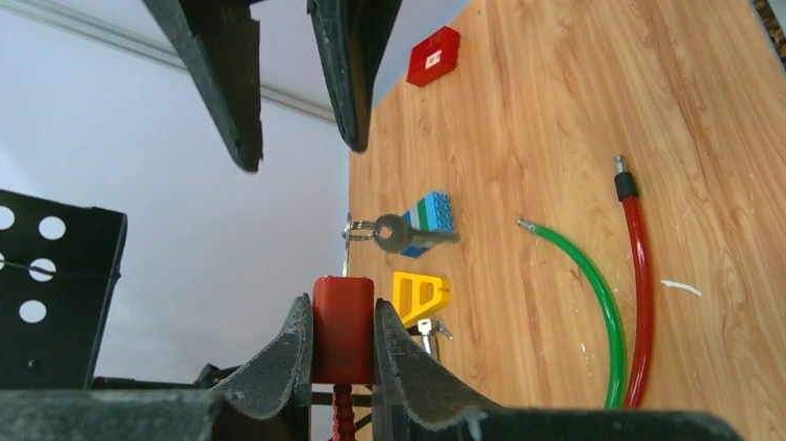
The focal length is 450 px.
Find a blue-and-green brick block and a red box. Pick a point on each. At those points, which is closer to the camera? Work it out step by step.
Blue-and-green brick block: at (428, 215), depth ≈ 66.9 cm
Red box: at (434, 52), depth ≈ 75.8 cm
Compare the depths: 66.9 < 75.8
Closer: blue-and-green brick block
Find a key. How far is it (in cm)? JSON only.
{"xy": [404, 236], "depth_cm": 69.3}
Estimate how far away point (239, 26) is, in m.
0.164
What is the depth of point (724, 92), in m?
0.378
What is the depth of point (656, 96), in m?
0.428
